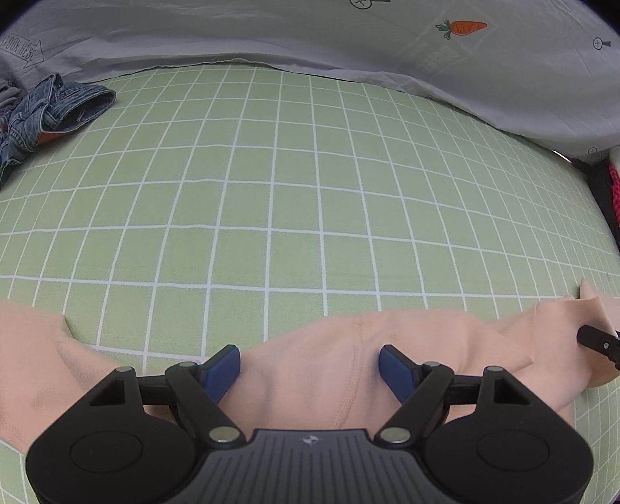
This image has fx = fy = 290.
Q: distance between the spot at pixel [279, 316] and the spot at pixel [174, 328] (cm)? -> 6.8
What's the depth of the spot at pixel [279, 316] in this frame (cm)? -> 18.3
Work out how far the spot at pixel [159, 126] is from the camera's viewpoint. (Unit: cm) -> 24.5
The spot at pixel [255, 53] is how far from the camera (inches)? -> 12.2
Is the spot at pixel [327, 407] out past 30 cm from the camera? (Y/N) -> N
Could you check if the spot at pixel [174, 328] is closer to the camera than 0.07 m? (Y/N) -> N
